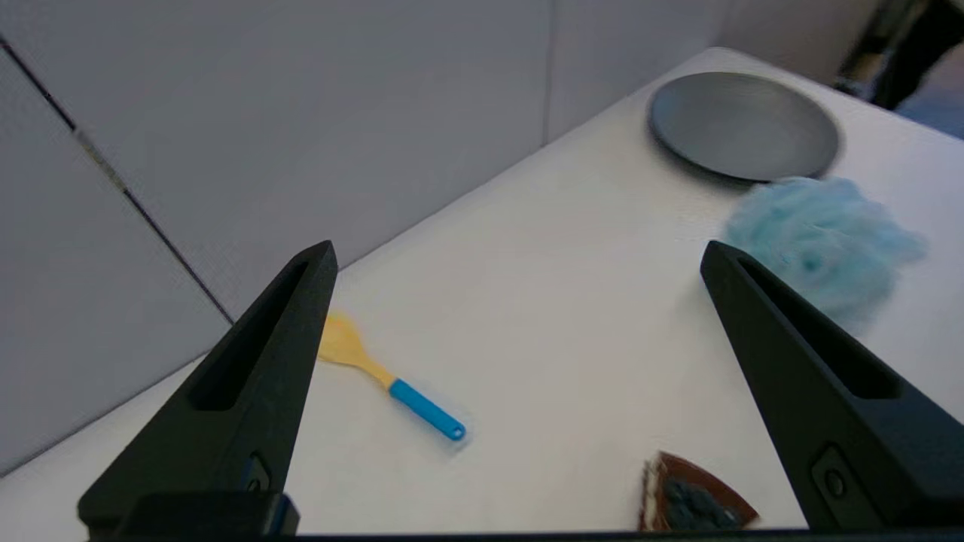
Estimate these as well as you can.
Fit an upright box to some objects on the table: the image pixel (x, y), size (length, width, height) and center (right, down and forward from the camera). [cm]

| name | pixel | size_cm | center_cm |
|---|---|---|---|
| yellow and blue spoon | [341, 342] | [17.2, 4.0, 1.9] | [-8.5, 9.2, 41.3] |

